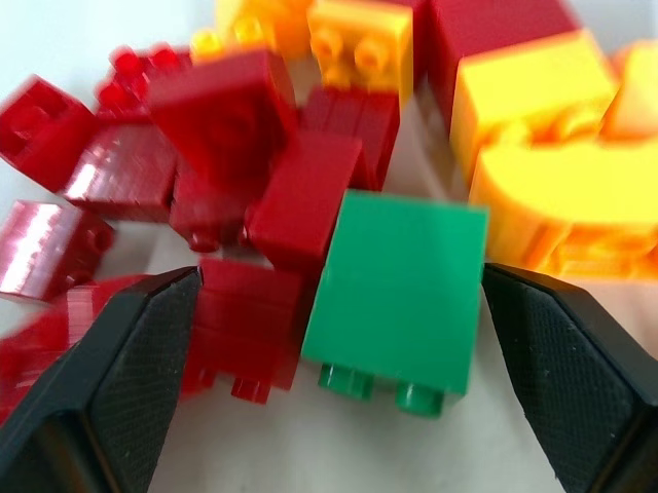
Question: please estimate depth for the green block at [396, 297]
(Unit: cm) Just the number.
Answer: 8.1

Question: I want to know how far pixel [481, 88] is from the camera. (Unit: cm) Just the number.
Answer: 9.3

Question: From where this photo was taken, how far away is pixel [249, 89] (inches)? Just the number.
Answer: 3.5

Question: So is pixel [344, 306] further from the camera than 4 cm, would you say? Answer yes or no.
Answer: yes

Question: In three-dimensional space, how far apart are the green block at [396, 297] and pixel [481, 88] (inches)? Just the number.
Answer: 2.1

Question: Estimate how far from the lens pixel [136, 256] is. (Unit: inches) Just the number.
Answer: 5.0

